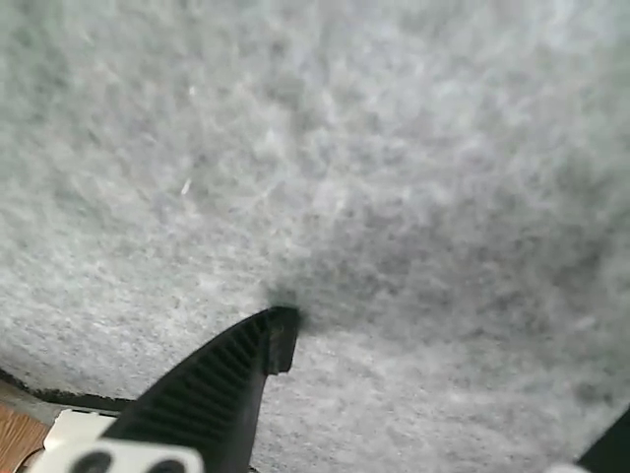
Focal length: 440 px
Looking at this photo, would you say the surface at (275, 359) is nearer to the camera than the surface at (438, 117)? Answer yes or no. No.
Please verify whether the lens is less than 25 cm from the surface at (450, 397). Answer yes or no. Yes.
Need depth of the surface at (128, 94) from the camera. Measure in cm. 7.2 cm.
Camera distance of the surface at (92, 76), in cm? 7.1 cm.
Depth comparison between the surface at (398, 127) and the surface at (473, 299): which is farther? The surface at (473, 299).
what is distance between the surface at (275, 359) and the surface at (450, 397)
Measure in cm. 5.2 cm.
